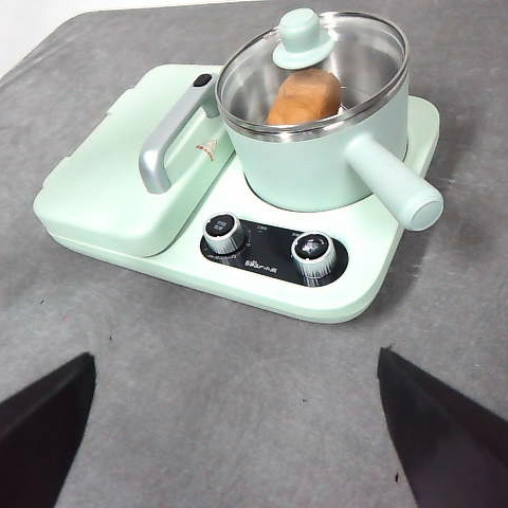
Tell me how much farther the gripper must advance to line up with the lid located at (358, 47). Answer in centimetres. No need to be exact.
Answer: Depth-wise, along the approach, the lid located at (358, 47) lies in front of the fingers by 33 centimetres.
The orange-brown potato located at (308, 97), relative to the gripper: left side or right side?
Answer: Horizontally, the orange-brown potato located at (308, 97) is offset from the gripper to the right.
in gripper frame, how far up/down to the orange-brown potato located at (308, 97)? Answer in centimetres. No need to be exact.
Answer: The TCP, moving up or down in the tool frame to center on the orange-brown potato located at (308, 97), needs to go 5 centimetres up.
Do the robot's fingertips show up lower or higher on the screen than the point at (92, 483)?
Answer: In the photo, the robot's fingertips appear higher than the point at (92, 483).
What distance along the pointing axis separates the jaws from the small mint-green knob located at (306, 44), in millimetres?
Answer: Projected onto the approach axis, the distance from the fingertips to the small mint-green knob located at (306, 44) comes to 285 millimetres.
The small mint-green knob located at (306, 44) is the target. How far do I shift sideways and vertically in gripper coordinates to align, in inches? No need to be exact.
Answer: To line the gripper up with the small mint-green knob located at (306, 44) in its own frame, it should move 2 inches right and 3 inches up.
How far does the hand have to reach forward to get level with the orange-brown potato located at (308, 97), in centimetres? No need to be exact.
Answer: The fingertips would come level with the orange-brown potato located at (308, 97) after a forward move of 29 centimetres.
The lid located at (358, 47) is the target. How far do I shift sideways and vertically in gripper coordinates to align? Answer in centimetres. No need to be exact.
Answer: The in-plane displacement from the gripper axis to the lid located at (358, 47) amounts to 10 centimetres right and 9 centimetres up.
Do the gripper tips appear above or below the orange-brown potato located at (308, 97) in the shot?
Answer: In the shot, the gripper tips are below the orange-brown potato located at (308, 97).
